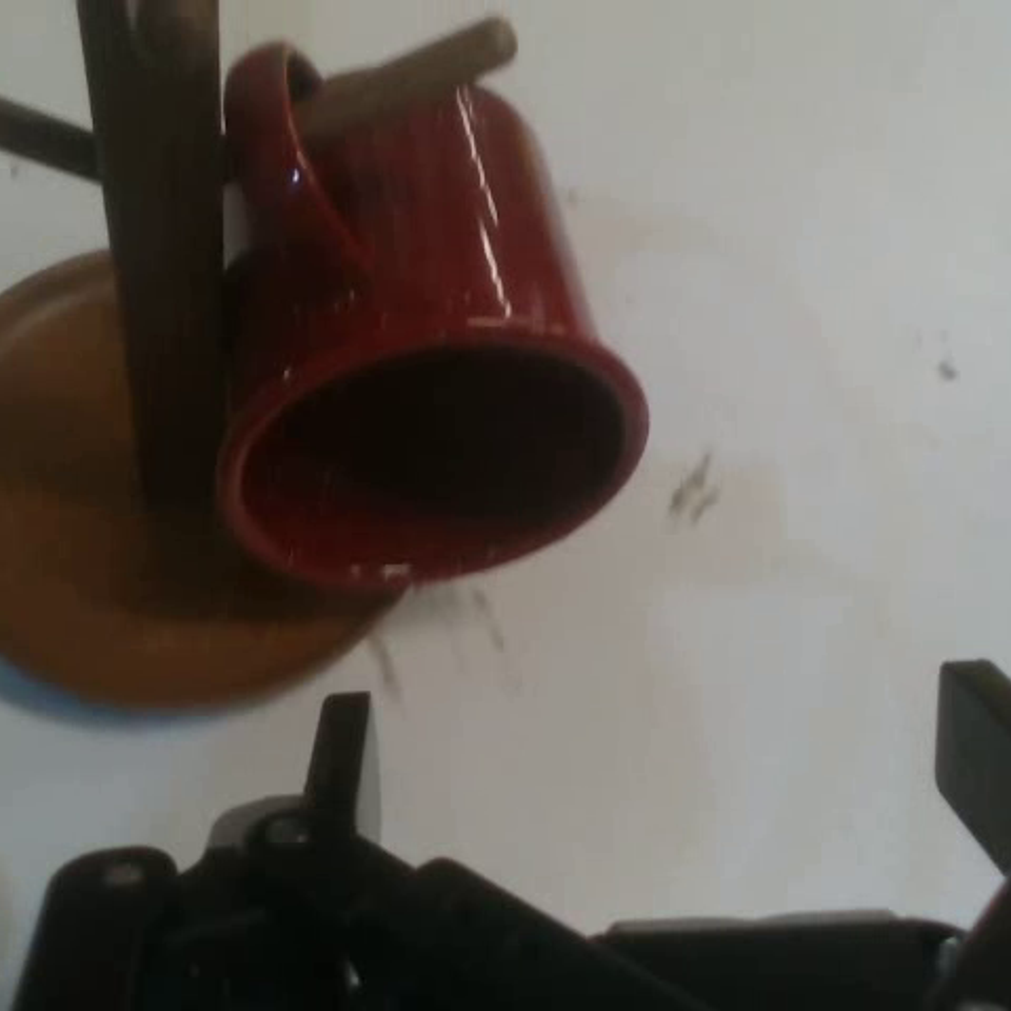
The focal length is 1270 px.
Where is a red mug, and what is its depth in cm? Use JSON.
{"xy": [439, 420], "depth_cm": 35.1}
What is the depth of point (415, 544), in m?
0.330
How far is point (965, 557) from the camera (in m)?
0.397
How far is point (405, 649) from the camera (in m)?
0.360
